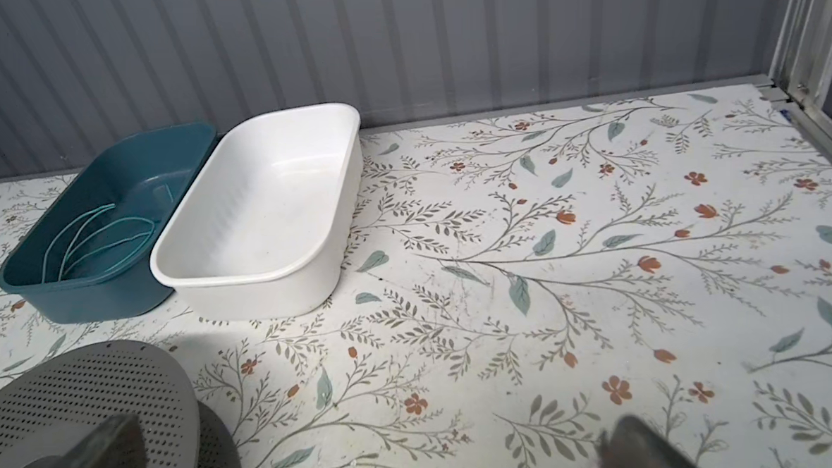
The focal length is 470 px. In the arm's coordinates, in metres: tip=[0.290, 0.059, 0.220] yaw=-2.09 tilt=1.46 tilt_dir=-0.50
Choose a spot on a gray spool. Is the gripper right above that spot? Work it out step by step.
Gray spool: at (114, 378)
Where the gripper would land: below the image
Gap right in the image ≈ -0.204 m
Gap up in the image ≈ 0.143 m
Image right, in the arm's axes = (cos(yaw), sin(yaw)) = (cos(-2.09), sin(-2.09)) = (-0.496, -0.868)
Image up, in the arm's axes = (-sin(yaw), cos(yaw)) = (0.868, -0.496)
Move = gap right × image right + gap up × image up = -0.204 × (-0.496, -0.868) + 0.143 × (0.868, -0.496) = (0.225, 0.106) m
New position = tip + move = (0.290, 0.059) + (0.225, 0.106) = (0.515, 0.165) m
Length of the move = √(0.225² + 0.106²) = 0.249 m
Lined up (within 0.02 m)? 0.249 ≥ 0.02, so no
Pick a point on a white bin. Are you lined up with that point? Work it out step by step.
White bin: at (246, 254)
Where the gripper would land: below the image
Gap right in the image ≈ -0.170 m
Gap up in the image ≈ 0.306 m
Image right, in the arm's axes = (cos(yaw), sin(yaw)) = (cos(-2.09), sin(-2.09)) = (-0.496, -0.868)
Image up, in the arm's axes = (-sin(yaw), cos(yaw)) = (0.868, -0.496)
Move = gap right × image right + gap up × image up = -0.170 × (-0.496, -0.868) + 0.306 × (0.868, -0.496) = (0.350, -0.004) m
New position = tip + move = (0.290, 0.059) + (0.350, -0.004) = (0.640, 0.055) m
Length of the move = √(0.350² + (-0.004)²) = 0.350 m
Lined up (within 0.02 m)? 0.350 ≥ 0.02, so no
